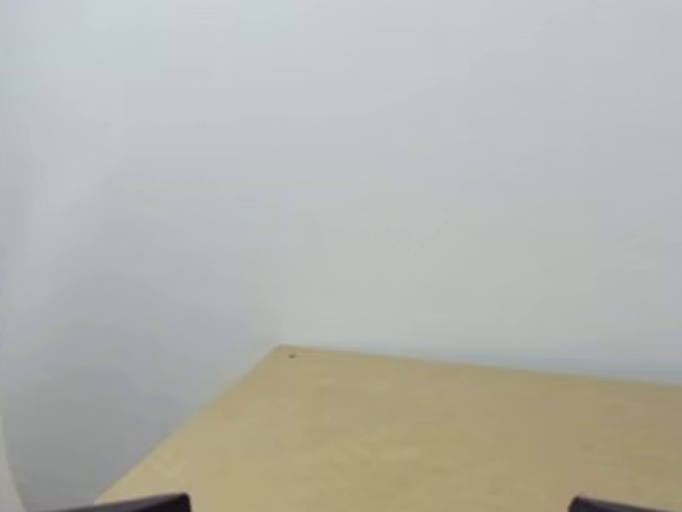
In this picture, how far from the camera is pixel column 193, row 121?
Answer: The depth is 23.6 inches.
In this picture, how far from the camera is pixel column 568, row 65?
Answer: The depth is 19.8 inches.
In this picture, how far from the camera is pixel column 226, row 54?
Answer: The depth is 22.8 inches.
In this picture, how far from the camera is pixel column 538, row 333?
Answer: The depth is 21.6 inches.
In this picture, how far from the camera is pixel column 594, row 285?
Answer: The depth is 20.8 inches.
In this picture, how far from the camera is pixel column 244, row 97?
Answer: The depth is 22.9 inches.
